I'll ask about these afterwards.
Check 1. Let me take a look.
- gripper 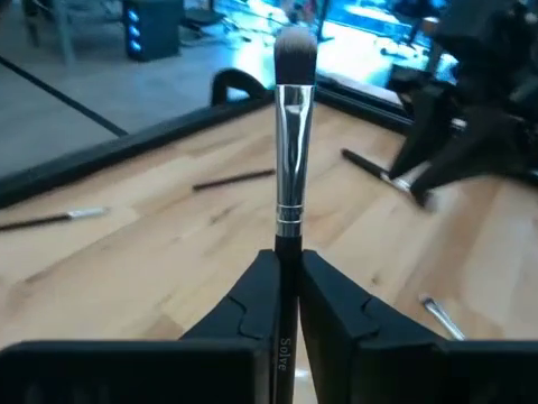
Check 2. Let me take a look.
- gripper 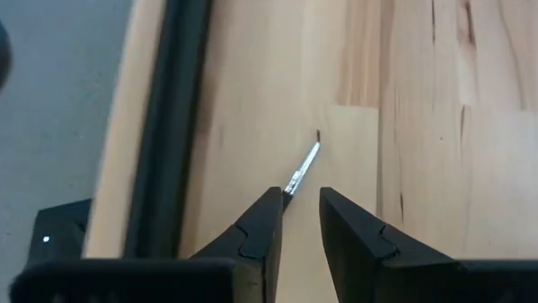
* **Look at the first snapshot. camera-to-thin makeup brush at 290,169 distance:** 9.5cm
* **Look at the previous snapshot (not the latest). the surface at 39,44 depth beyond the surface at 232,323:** 324.1cm
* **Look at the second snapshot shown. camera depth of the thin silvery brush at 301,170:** 14.4cm
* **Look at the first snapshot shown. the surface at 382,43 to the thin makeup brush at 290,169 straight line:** 426.5cm
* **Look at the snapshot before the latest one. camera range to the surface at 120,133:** 216.6cm
